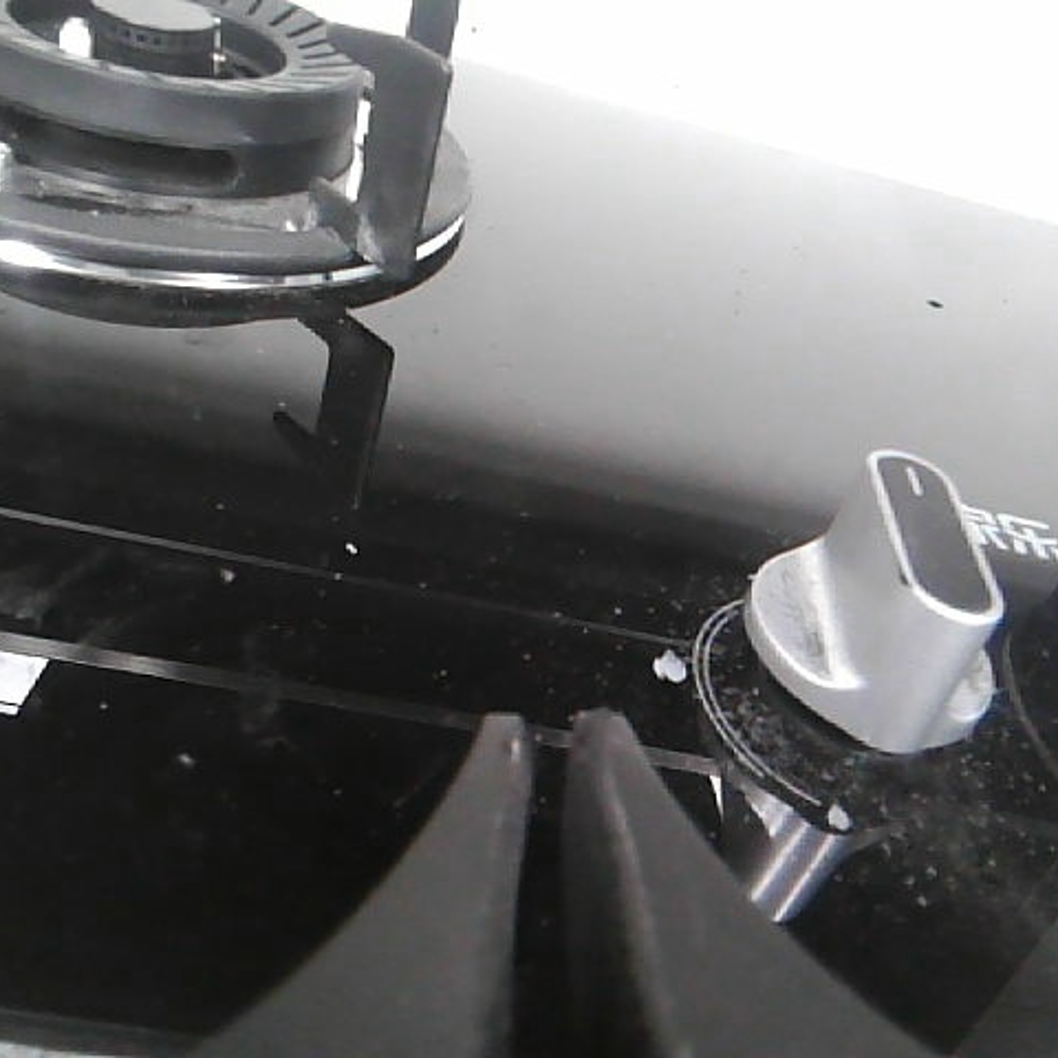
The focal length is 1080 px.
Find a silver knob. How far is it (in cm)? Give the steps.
Position in the image: (887, 596)
Edges: (807, 709), (975, 537)
Size in the image = √((975 − 807)² + (709 − 537)²) = 240 px
Physical size ≈ 3.8 cm
Depth = focal length × physical size ÷ size in the image = 1080 × 3.8 ÷ 240 = 17.1 cm
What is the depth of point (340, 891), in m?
0.14
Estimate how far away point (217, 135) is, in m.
0.26
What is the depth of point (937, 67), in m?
0.56
